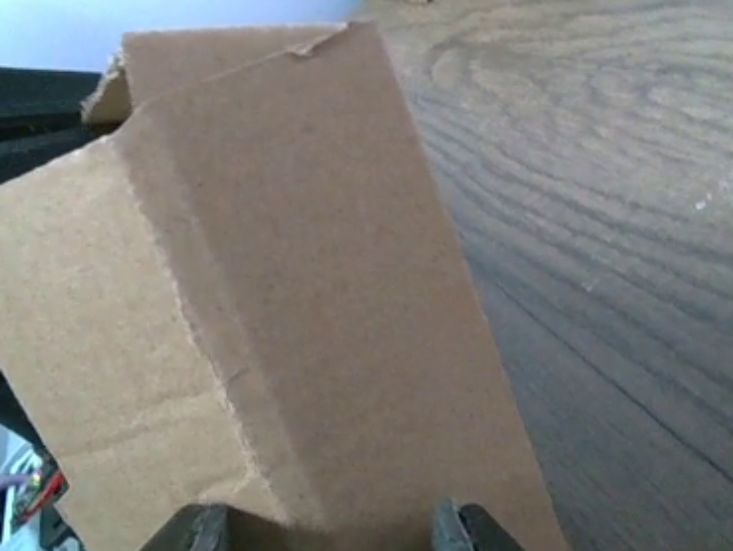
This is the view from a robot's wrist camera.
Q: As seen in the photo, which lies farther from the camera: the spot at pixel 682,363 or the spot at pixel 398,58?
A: the spot at pixel 398,58
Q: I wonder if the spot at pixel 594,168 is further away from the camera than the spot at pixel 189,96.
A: yes
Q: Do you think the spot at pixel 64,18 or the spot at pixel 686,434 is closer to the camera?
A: the spot at pixel 686,434
